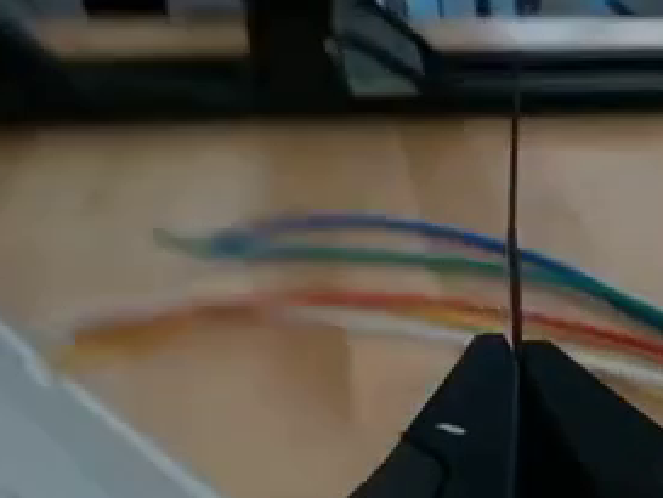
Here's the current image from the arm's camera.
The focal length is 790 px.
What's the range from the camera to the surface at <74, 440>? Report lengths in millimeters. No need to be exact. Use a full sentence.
From the viewpoint of this photo, the surface at <74, 440> is 289 mm away.
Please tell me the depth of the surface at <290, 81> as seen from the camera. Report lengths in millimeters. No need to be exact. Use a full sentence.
By my estimate, the surface at <290, 81> is 490 mm from the camera.
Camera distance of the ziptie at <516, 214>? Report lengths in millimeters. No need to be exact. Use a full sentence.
The z-distance from the camera to the ziptie at <516, 214> is 409 mm.
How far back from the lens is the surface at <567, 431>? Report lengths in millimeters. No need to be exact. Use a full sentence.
Measured from the camera, the surface at <567, 431> is 74 mm away.
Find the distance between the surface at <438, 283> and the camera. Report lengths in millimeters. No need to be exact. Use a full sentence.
The range from the camera to the surface at <438, 283> is 362 mm.
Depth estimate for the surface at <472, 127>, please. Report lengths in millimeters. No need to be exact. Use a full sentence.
The surface at <472, 127> lies at roughly 491 mm from the camera.
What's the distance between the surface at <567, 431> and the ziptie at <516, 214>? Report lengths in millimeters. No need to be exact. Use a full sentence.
The distance of the surface at <567, 431> from the ziptie at <516, 214> is about 346 mm.
